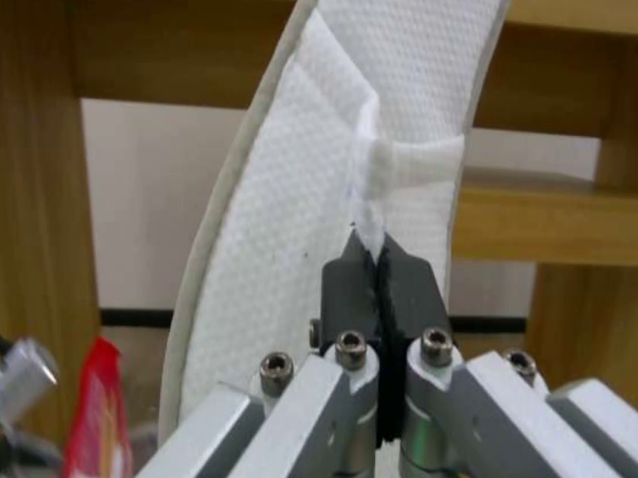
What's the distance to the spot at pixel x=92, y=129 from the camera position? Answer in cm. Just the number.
116.7
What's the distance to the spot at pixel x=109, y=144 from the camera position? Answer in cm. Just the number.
117.7
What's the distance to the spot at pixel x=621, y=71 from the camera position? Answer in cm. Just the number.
88.3
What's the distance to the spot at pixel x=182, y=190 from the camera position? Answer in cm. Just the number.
121.0
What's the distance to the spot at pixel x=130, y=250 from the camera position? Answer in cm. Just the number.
124.1
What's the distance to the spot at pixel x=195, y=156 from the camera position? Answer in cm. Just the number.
119.2
